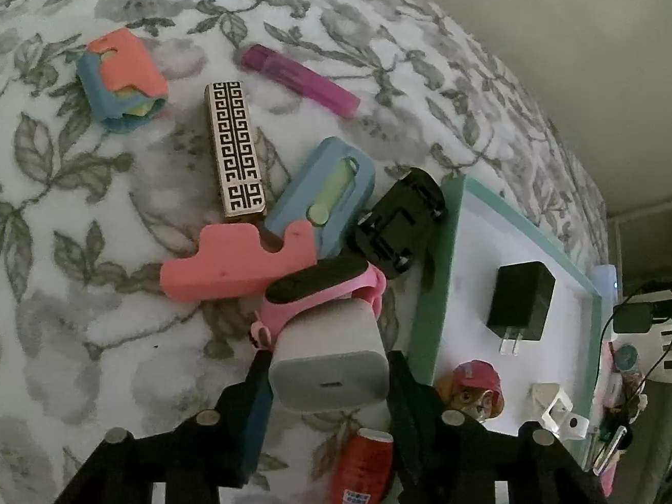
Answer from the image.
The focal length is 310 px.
Robot gripper fingers open to 2 cm: is the white charger block located at <329, 362> too wide to fit between them? Write 1 for yes and 0 for no. Answer: 1
Image-space vertical direction needed to move the white charger block located at <329, 362> onto the patterned bar: up or down? Answer: up
does moving the white charger block located at <329, 362> to the blue case located at <323, 164> mean bringing it closer to the camera or farther from the camera? Answer: farther
Judging by the image, which way, down or up, should the blue case located at <323, 164> go to reach the white charger block located at <329, 362>? Answer: down
